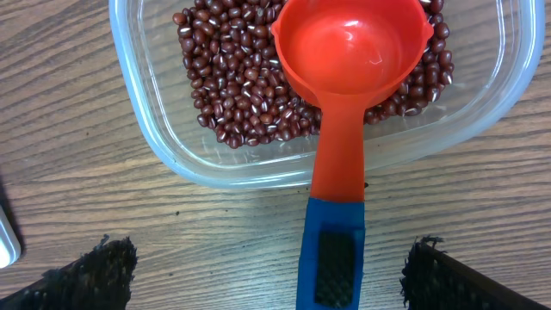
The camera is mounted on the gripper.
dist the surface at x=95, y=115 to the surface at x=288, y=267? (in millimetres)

About 180 mm

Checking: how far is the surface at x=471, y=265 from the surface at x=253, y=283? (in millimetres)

About 149 mm

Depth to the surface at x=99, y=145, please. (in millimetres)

About 208 mm

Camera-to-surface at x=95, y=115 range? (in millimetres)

About 204 mm

